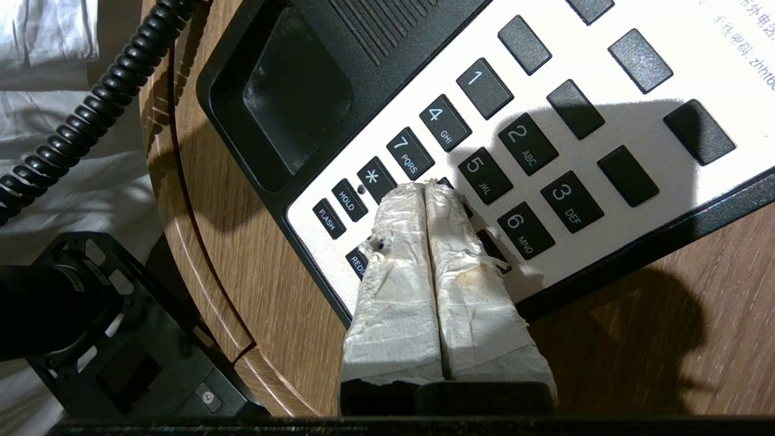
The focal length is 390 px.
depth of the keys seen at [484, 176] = 114 millimetres
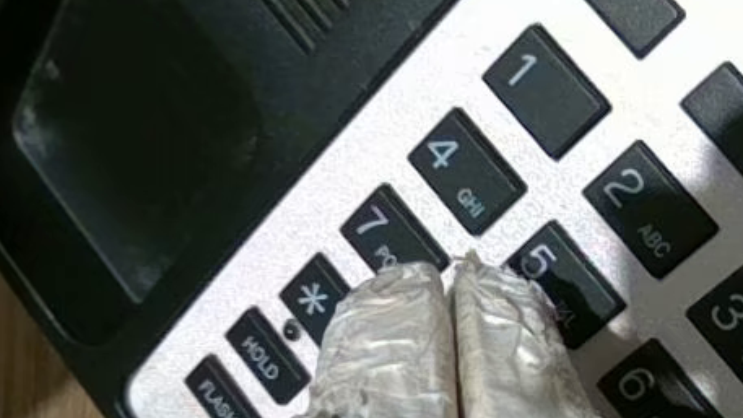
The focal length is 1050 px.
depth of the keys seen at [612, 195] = 129 millimetres
